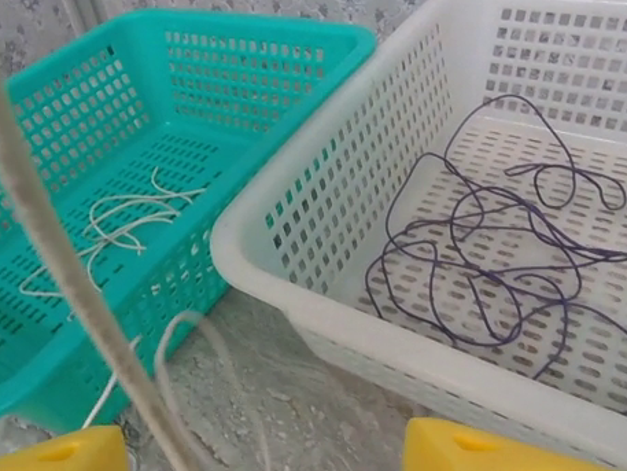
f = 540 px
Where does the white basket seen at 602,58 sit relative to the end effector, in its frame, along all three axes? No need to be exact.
Move the gripper 25 centimetres to the right, 3 centimetres up and 34 centimetres forward.

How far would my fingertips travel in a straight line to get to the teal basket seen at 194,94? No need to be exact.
Around 45 centimetres, I'd say.

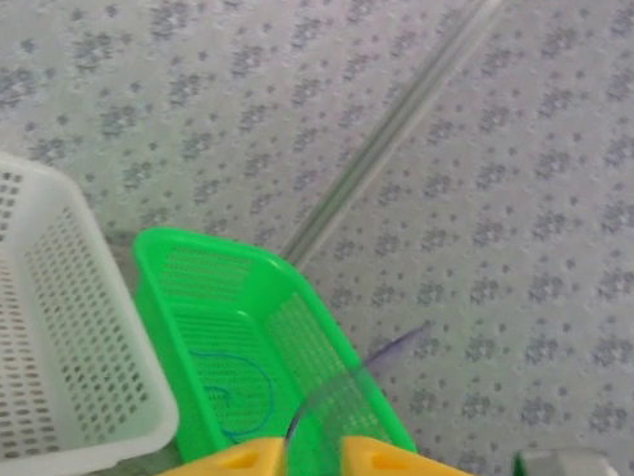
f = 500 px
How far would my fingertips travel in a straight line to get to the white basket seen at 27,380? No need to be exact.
Around 44 centimetres, I'd say.

